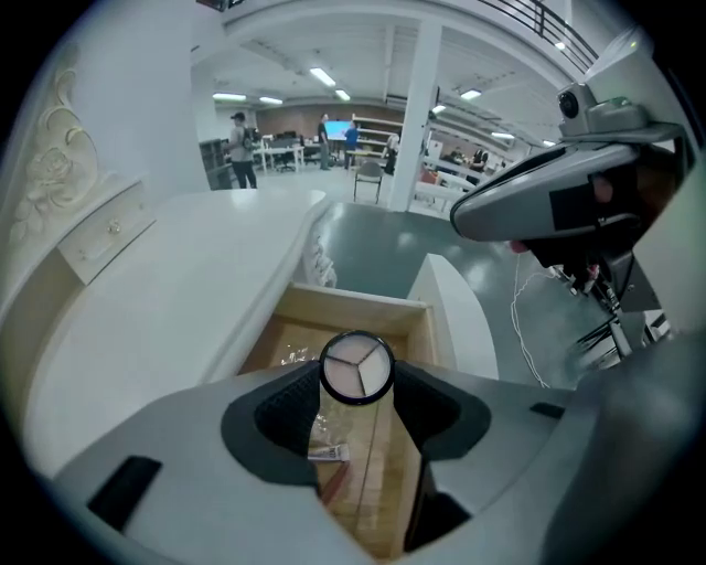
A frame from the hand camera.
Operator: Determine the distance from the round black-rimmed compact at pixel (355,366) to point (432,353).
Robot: About 9.5cm.
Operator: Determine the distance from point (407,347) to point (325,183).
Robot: About 388.9cm.
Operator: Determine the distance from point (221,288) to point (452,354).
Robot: About 19.3cm.
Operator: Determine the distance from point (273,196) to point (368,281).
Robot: About 113.5cm.
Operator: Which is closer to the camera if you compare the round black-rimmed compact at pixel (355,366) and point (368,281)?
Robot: The round black-rimmed compact at pixel (355,366).
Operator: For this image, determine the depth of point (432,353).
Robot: About 14.9cm.
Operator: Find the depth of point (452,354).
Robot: About 12.5cm.
